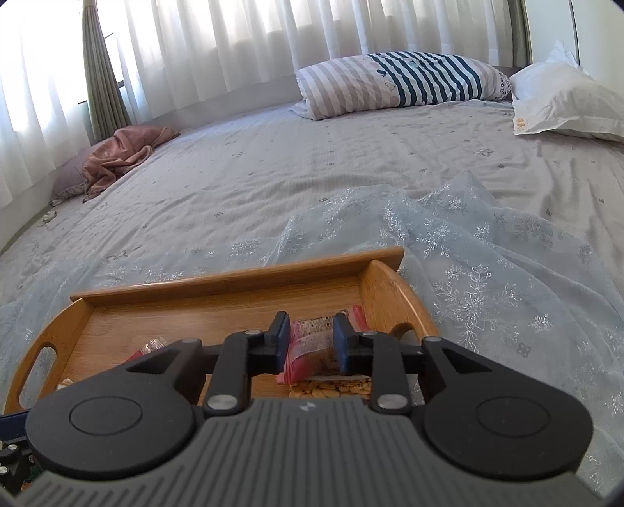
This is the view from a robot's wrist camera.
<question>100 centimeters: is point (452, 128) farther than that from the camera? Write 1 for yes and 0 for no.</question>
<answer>0</answer>
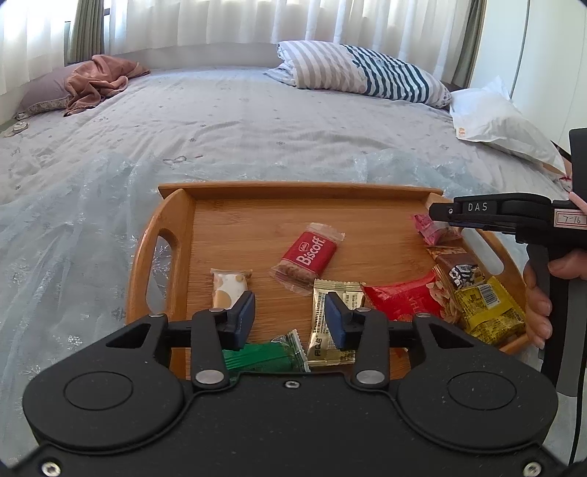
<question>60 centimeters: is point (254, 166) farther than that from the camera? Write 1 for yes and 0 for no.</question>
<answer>0</answer>
